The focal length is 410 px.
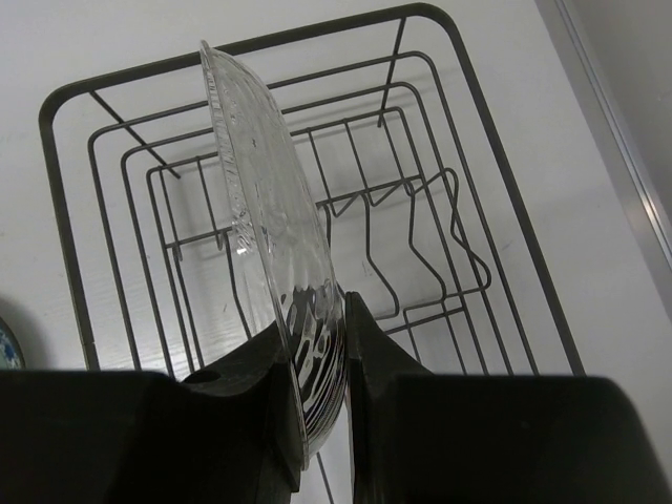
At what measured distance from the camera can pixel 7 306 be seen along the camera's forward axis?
317 millimetres

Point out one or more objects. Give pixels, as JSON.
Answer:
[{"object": "clear plate", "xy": [268, 210]}]

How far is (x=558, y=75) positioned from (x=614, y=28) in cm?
9.0

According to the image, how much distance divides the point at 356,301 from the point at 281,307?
0.03 metres

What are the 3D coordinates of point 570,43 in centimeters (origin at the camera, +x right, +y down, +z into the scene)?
(21.9, -20.0, 39.6)

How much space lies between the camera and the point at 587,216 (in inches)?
13.88

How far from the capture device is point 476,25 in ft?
1.23

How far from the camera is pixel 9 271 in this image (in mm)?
321

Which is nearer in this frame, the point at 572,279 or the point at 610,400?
the point at 610,400

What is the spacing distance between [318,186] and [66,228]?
18.2 centimetres

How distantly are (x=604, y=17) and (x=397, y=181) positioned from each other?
0.28m

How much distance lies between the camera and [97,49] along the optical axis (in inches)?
13.88

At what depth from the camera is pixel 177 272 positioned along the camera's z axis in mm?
326

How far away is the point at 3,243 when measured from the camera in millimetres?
324

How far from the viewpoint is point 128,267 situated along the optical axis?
1.070 ft

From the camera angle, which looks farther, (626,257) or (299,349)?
(626,257)

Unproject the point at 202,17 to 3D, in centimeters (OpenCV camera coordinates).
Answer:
(-12.7, -20.6, 36.2)

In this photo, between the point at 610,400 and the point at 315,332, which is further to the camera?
the point at 315,332
